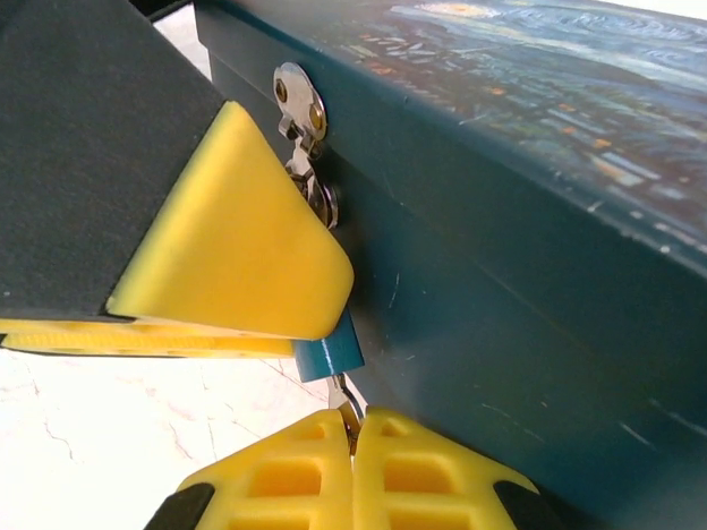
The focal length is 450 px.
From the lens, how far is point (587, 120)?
2.45 inches

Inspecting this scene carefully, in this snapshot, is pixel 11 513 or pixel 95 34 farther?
pixel 11 513

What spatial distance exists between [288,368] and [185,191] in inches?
5.83

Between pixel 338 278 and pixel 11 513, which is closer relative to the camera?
pixel 338 278

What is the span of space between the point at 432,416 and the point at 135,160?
7.1 centimetres

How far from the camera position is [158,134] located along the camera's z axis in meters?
0.060

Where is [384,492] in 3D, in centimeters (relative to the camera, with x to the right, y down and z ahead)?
(0.4, 3.2, 6.2)

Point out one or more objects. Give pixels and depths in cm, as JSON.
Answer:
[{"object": "padlock", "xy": [328, 357], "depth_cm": 9.1}, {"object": "hasp", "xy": [296, 96], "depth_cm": 8.8}, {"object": "tin", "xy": [531, 221], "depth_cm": 5.2}, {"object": "key", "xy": [346, 400], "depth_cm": 9.3}]

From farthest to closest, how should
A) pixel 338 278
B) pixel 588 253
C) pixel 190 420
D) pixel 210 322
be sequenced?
pixel 190 420 → pixel 338 278 → pixel 210 322 → pixel 588 253

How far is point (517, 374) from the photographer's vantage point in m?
0.065

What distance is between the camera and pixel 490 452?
77 millimetres

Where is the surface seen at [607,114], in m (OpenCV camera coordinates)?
(0.037, -0.022, 0.065)

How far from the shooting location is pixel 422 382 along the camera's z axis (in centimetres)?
9.0

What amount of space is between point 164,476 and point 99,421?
0.052 meters

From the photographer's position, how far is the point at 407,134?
0.067 metres

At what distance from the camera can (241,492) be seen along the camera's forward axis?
6.2cm

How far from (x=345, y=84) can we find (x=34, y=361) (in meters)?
0.268

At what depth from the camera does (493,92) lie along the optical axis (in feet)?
0.222
